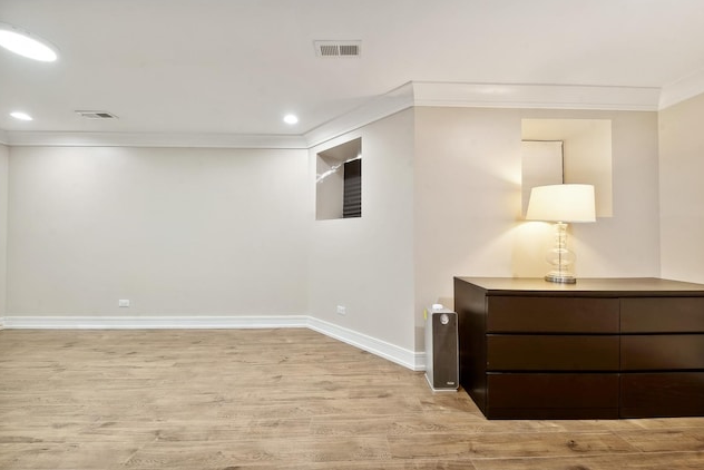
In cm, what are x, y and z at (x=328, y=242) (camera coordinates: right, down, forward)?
(-31, 9, 371)

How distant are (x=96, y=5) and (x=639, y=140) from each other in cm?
433

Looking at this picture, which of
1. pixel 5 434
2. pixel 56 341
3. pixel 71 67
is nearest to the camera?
pixel 5 434

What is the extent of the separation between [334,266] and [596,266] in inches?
104

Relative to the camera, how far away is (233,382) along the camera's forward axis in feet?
8.04

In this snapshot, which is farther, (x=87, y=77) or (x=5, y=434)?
(x=87, y=77)

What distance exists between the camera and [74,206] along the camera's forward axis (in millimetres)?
3935

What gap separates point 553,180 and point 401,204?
62.2 inches

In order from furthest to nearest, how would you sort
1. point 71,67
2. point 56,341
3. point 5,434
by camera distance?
point 56,341, point 71,67, point 5,434

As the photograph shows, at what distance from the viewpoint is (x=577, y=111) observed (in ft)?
8.88

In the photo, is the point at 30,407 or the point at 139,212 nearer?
the point at 30,407

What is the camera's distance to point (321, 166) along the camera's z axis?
394cm

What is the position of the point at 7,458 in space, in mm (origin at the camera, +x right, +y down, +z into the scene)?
(-1912, 1237, 1603)

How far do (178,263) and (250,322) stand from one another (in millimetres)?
1271

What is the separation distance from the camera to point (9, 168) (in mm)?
3910

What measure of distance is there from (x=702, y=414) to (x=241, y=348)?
3.81 metres

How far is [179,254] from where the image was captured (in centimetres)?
398

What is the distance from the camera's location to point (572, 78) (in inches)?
98.2

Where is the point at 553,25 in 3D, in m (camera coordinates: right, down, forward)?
(1.28, -1.34, 1.85)

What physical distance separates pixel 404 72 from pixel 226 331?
3.64 metres

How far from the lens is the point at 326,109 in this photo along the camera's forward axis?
3.15 m

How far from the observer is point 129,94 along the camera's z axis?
9.18 feet

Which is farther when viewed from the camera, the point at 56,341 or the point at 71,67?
the point at 56,341
